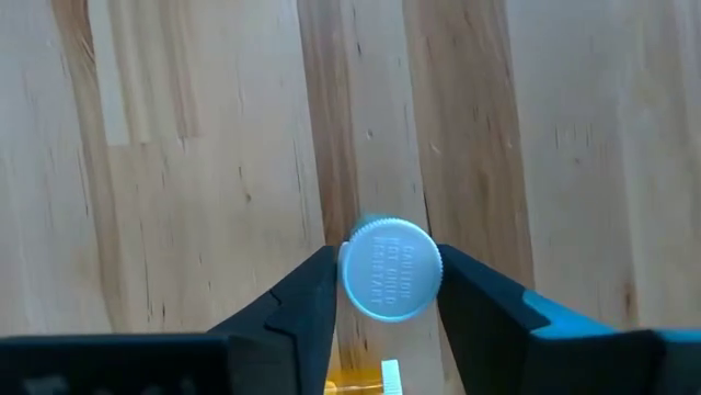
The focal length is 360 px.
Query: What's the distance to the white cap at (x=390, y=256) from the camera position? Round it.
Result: 0.09 meters
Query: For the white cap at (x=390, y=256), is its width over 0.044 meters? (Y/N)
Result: N
